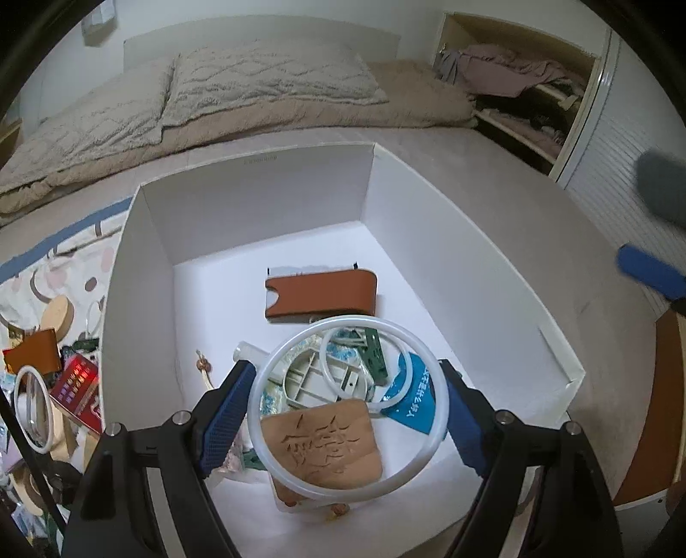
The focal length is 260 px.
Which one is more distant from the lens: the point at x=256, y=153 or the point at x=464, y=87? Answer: The point at x=464, y=87
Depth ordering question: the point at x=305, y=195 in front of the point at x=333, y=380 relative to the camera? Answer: No
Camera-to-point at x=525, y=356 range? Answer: Approx. 6.0 inches
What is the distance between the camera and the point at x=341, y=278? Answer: Approx. 8.8 inches
